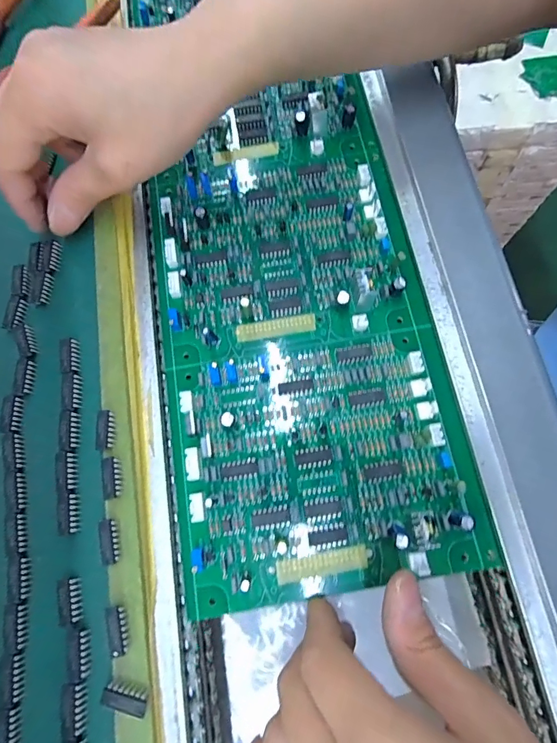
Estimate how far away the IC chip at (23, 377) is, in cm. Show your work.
Edges: (27, 358), (21, 396)
Actual size: about 2.0 cm
Size in pixels = sqrt((27 - 21)^2 + (396 - 358)^2) = 38 px
Focal length: about 410 px
Distance = focal length * actual size / size in pixels = 410 * 2.0 / 38 = 21.6 cm
